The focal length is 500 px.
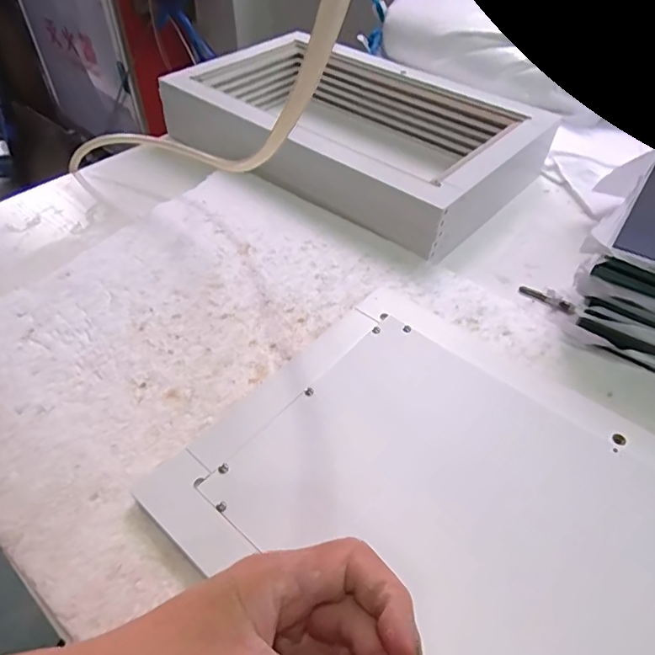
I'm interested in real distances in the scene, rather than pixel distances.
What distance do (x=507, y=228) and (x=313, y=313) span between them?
10.29 inches

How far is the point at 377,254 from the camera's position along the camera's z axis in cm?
49.1

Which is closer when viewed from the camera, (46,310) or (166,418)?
(166,418)

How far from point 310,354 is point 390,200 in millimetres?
188

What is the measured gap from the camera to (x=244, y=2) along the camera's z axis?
1446 mm

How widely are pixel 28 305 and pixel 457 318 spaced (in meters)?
0.376

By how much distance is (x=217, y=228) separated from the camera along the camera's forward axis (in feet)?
1.683

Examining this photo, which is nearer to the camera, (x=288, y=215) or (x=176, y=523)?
(x=176, y=523)

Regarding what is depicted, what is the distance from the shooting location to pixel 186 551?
0.287 metres

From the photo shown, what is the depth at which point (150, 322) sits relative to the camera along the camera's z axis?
0.423 meters

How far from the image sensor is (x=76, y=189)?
0.593 meters

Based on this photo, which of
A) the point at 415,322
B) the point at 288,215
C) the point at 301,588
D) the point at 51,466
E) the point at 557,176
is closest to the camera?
the point at 301,588

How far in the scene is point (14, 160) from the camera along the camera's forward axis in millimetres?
2097

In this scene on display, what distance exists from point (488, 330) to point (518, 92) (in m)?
0.483

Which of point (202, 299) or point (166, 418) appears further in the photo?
point (202, 299)

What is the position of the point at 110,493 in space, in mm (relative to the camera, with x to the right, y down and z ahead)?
(-139, 106, 318)

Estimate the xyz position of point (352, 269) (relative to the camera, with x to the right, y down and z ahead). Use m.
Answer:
(0.024, -0.055, 0.474)

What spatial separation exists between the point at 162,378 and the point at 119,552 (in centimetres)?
12.9

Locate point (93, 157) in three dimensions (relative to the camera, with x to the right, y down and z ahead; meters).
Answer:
(-0.298, -0.216, 0.633)

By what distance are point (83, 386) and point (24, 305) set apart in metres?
0.119

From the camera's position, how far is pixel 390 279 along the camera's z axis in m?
0.467

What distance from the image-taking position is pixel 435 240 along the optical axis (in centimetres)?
47.6

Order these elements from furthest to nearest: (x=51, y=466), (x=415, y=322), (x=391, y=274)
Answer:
(x=391, y=274)
(x=415, y=322)
(x=51, y=466)
